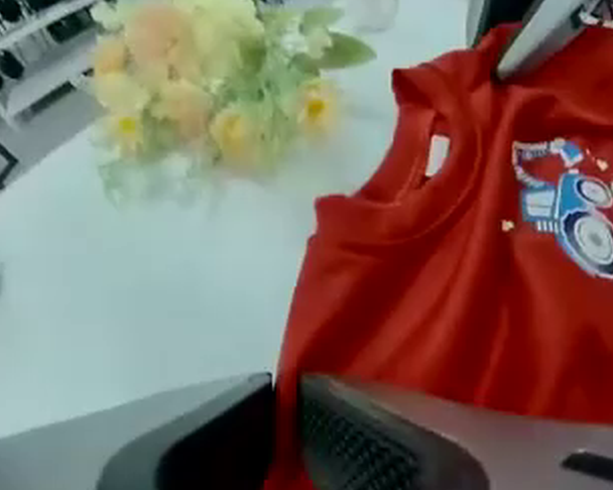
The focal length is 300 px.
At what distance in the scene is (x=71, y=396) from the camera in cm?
12.5

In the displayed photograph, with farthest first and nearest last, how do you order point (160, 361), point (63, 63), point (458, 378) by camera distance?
1. point (63, 63)
2. point (160, 361)
3. point (458, 378)

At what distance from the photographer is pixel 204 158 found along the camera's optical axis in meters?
0.190

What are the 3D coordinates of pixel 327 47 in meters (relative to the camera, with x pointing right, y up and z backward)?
(0.016, 0.136, -0.185)

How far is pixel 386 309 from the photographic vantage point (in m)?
0.134

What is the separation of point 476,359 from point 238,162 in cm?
17.1

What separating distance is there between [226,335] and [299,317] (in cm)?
3.9

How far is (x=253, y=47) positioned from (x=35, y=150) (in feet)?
7.712

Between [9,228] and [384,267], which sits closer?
[384,267]

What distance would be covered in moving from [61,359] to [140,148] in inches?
5.66

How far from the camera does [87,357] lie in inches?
5.31

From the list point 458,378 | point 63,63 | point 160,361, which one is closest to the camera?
point 458,378

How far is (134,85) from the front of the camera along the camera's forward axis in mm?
191

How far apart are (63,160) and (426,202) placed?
11.12 inches

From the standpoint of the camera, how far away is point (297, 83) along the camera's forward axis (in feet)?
0.549

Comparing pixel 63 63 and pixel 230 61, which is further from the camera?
pixel 63 63

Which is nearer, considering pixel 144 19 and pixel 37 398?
pixel 37 398

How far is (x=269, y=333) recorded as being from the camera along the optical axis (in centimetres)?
14.2

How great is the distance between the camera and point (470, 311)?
122 millimetres

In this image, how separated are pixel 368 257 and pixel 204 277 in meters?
0.085

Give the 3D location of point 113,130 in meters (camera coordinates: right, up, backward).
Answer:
(-0.132, 0.078, -0.177)

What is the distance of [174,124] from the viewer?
18.1 cm

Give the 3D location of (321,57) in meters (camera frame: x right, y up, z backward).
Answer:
(0.012, 0.129, -0.188)
